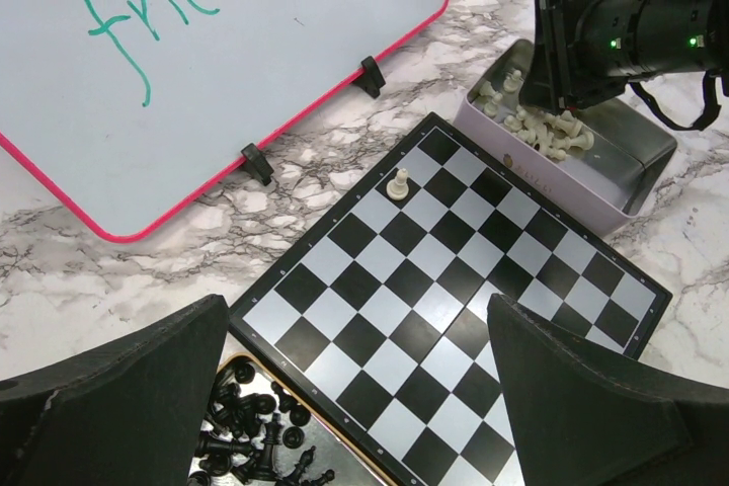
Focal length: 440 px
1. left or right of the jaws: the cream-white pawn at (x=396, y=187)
right
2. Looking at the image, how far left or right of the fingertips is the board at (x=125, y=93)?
left: 173 millimeters
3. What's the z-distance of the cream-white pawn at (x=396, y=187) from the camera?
approximately 390 millimeters
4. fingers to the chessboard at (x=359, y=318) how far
approximately 208 millimeters
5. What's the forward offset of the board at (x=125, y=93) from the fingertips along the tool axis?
approximately 207 millimeters
